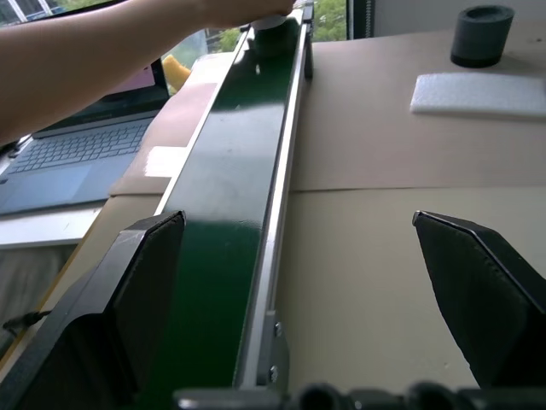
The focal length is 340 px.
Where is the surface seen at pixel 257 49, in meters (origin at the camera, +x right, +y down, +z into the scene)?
(-0.020, -0.198, 0.419)

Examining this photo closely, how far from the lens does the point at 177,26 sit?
0.336 metres

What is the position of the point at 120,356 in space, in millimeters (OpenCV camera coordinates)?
(-29, 29, 63)

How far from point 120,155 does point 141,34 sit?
0.799ft

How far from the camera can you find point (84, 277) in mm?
66

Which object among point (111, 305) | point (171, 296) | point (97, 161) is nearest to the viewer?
point (111, 305)

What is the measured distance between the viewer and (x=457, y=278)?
8.2 cm

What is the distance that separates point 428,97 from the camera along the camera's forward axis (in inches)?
15.19

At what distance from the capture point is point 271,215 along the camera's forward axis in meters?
0.213

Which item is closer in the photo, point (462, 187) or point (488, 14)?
point (462, 187)

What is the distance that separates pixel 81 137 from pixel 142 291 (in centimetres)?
63.6

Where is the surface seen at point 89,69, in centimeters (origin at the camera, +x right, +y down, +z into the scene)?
(-16.4, -12.2, 29.5)

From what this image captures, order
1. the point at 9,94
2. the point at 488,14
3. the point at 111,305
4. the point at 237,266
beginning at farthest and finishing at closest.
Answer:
1. the point at 488,14
2. the point at 9,94
3. the point at 237,266
4. the point at 111,305

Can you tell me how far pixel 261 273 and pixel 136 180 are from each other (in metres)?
0.248

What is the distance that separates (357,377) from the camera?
19.0 centimetres

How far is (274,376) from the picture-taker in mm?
156

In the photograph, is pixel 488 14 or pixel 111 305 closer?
pixel 111 305

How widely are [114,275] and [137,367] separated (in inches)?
0.77

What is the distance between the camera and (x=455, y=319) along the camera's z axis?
8.2 centimetres

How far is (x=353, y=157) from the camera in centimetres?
34.0

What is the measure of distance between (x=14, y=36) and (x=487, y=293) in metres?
0.352

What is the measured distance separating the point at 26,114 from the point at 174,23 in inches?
6.36

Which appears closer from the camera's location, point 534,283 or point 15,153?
point 534,283
